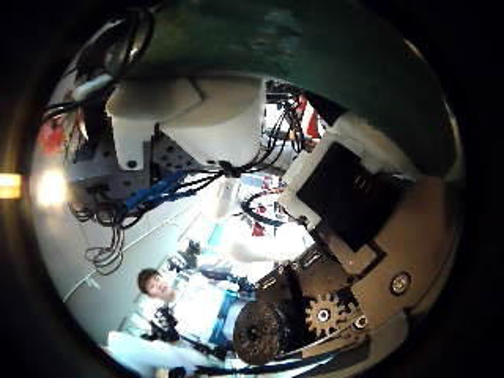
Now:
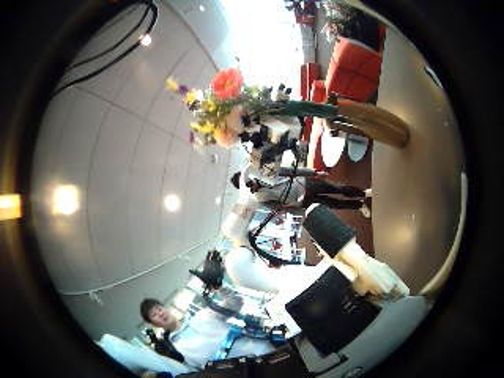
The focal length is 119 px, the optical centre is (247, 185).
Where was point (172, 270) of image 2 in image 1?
[162, 235]
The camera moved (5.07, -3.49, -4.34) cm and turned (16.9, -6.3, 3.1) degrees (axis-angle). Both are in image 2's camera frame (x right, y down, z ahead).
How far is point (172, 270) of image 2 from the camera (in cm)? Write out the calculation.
In image 1: (162, 235)
Lens distortion: too large to triangulate
Depth by eye ≈ 190.6 cm
